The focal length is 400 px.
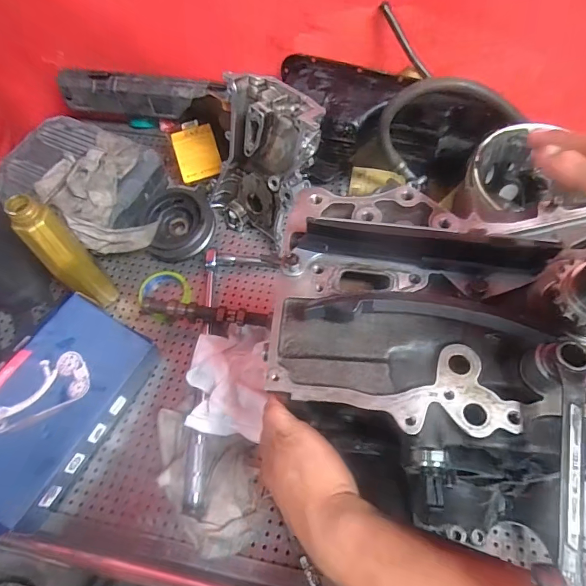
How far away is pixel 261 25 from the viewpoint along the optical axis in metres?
0.748

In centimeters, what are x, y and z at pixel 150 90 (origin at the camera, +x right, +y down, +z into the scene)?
(-29.1, -41.5, 82.7)

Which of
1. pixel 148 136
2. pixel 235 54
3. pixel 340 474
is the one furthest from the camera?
pixel 148 136

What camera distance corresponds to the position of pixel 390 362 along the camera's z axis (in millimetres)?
272

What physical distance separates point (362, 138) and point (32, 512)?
776 millimetres

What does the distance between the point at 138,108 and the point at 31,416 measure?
64.3 centimetres

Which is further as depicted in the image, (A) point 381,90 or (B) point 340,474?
(A) point 381,90

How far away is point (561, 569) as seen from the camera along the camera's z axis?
7.89 inches

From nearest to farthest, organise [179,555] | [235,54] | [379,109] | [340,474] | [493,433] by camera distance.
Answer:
1. [493,433]
2. [340,474]
3. [179,555]
4. [379,109]
5. [235,54]

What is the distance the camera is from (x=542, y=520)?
22.02 inches

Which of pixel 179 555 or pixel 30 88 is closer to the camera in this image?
pixel 179 555

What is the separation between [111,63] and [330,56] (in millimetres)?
480

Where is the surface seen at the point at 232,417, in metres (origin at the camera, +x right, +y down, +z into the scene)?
(-0.093, 0.190, 0.616)

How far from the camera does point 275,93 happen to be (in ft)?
2.082

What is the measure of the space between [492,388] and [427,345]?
47mm

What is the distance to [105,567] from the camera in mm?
554

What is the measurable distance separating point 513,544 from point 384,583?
0.407 meters

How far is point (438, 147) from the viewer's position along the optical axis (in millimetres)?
727

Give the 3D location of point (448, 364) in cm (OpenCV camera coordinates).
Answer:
(10.2, 4.7, 26.4)

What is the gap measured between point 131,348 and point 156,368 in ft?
0.225

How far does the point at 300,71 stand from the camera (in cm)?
74.2

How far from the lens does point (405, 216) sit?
32.4 centimetres
